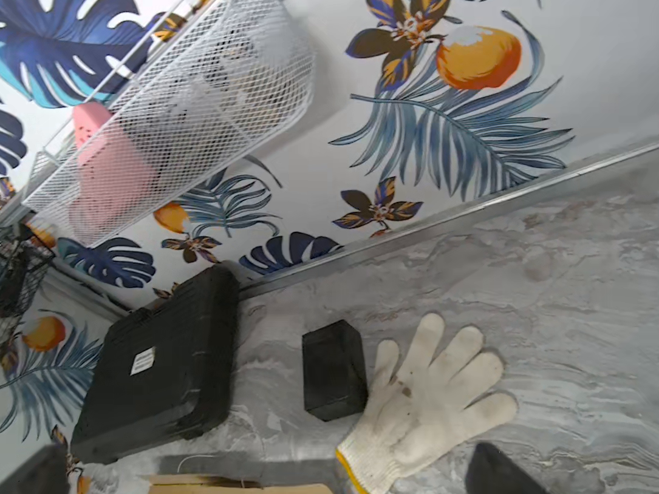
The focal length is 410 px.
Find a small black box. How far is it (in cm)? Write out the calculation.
Position in the image: (333, 369)
Edge pixels: (303, 374), (366, 367)
Size in the image = sqrt((366 - 303)^2 + (374 - 367)^2) = 63 px
Physical size ≈ 8.2 cm
Distance from the camera = focal length * physical size / size in the image = 410 * 8.2 / 63 = 53.4 cm
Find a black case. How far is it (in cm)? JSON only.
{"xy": [166, 366], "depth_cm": 71.2}
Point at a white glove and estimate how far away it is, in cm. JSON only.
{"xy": [424, 391], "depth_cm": 46.8}
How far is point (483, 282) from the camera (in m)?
0.498
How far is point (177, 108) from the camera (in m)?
0.461
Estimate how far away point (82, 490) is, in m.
0.847
